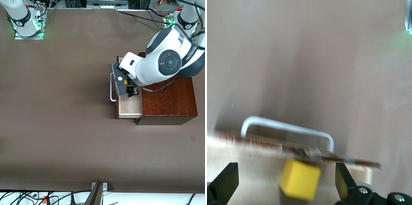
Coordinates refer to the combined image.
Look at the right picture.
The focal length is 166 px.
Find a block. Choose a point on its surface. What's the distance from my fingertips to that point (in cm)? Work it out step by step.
Where the fingertips would meet: at (287, 166), depth ≈ 16.4 cm
Block: at (300, 180), depth ≈ 26.7 cm
Forward = object depth - fingertip depth = 26.7 - 16.4 = 10.3 cm
Right of the fingertips ≈ 1.5 cm
Down from the fingertips ≈ 6.0 cm
Distance = √(forward² + right² + down²) = √(10.3² + 1.5² + 6.0²) = 12.0 cm
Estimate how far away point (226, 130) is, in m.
0.39
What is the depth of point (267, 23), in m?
0.45
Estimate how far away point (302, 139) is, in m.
0.45
